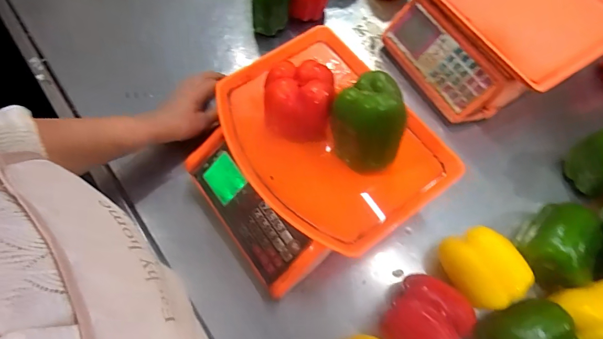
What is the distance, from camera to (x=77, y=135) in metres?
0.492

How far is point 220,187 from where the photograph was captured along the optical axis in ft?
1.786

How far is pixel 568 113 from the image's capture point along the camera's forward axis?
2.347ft

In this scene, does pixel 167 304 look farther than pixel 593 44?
No

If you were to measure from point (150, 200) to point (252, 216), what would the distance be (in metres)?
0.173

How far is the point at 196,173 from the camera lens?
55.8 centimetres

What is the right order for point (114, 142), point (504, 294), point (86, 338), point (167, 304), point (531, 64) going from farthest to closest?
point (531, 64) → point (114, 142) → point (504, 294) → point (167, 304) → point (86, 338)

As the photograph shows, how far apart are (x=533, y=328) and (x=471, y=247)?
0.105 meters

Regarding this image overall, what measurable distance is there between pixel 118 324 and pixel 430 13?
1.945 feet

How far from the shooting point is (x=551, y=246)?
478mm

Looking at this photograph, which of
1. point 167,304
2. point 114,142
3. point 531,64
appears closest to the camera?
point 167,304

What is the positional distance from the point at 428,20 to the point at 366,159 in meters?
0.311

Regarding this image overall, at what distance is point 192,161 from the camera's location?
558mm

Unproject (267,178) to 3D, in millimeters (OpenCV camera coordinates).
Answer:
(-41, 11, 470)

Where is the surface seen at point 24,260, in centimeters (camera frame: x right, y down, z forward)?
(-15.6, 5.1, 21.6)

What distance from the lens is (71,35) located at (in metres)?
0.702

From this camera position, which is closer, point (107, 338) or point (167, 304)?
point (107, 338)

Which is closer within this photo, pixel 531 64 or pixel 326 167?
pixel 326 167

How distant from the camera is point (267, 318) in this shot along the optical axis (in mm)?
503

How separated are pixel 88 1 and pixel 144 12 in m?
0.105

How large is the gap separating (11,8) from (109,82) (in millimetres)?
245

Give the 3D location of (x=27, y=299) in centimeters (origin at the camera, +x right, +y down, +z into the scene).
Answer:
(-14.6, 6.9, 20.5)

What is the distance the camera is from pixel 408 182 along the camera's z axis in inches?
18.22
